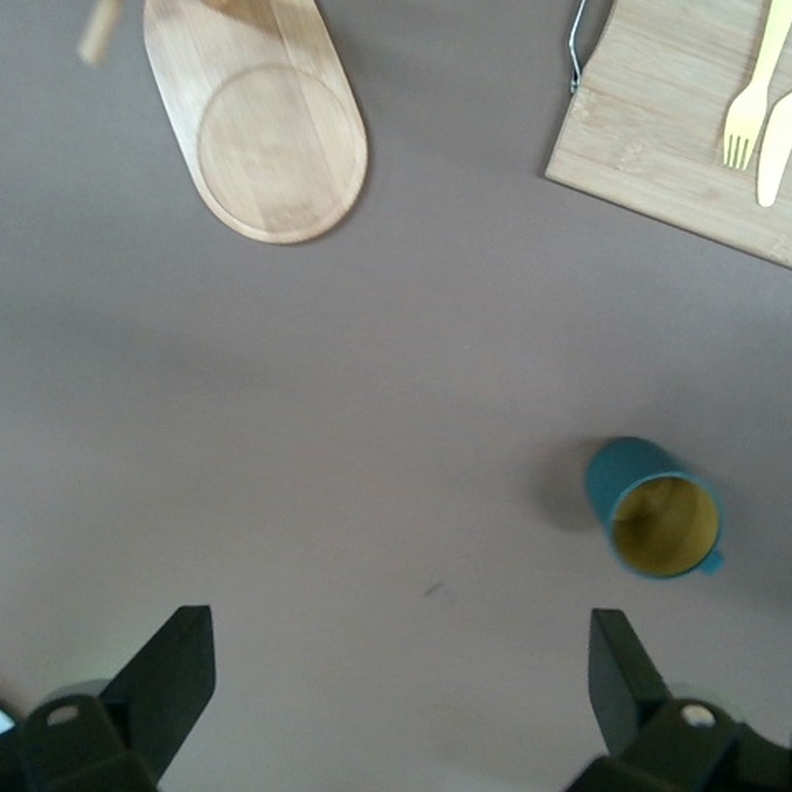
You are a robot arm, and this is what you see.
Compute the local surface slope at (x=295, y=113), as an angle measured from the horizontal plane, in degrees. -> 0 degrees
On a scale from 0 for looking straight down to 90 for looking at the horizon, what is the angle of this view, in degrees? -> 14 degrees
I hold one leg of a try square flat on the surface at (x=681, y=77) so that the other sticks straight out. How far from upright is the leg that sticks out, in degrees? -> 0 degrees
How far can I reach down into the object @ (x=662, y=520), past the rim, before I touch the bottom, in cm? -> 8.6 centimeters
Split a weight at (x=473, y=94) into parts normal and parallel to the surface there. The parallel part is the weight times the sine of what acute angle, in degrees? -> 0 degrees
